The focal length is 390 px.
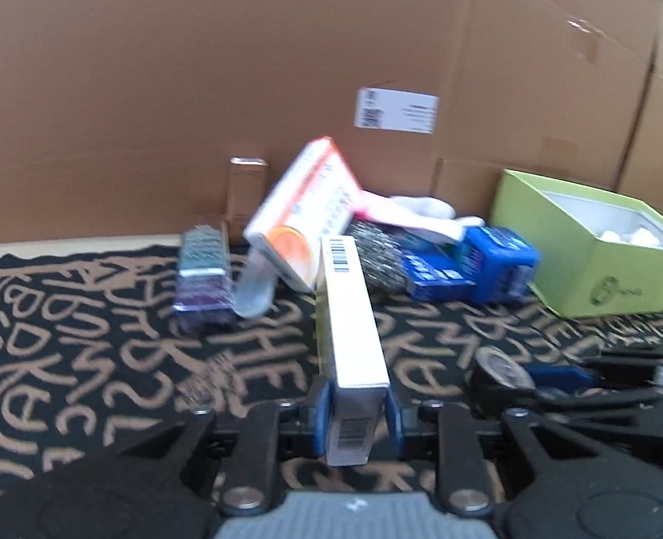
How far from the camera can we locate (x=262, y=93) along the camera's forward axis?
0.315 meters

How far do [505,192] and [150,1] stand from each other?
41.3 cm

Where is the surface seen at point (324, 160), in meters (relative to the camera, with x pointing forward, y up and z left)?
(0.306, 0.089, 0.007)

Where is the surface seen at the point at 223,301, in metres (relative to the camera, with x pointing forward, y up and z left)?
(0.241, -0.020, 0.070)

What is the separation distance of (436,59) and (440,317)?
0.807 ft

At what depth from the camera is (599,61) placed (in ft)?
1.131

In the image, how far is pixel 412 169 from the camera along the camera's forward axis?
38.8cm

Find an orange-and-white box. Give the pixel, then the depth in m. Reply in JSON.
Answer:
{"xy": [302, 211], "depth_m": 0.286}

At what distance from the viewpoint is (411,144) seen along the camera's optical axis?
0.370 metres

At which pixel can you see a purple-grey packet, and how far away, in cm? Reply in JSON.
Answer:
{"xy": [201, 274], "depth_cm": 26.4}

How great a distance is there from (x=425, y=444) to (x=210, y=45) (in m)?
0.331

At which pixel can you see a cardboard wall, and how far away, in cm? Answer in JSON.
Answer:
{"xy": [200, 87], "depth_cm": 29.8}

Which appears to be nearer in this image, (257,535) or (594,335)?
(257,535)

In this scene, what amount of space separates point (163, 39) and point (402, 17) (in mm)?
213

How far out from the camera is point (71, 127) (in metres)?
0.281

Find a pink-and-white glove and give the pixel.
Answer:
(406, 208)

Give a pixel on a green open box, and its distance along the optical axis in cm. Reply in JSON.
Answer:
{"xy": [597, 248], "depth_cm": 26.8}

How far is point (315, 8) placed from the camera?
0.279 meters

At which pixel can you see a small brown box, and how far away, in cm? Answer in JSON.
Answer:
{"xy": [246, 191], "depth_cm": 33.4}

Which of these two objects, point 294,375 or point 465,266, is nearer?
point 294,375

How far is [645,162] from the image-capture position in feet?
1.488

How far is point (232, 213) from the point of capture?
340 millimetres
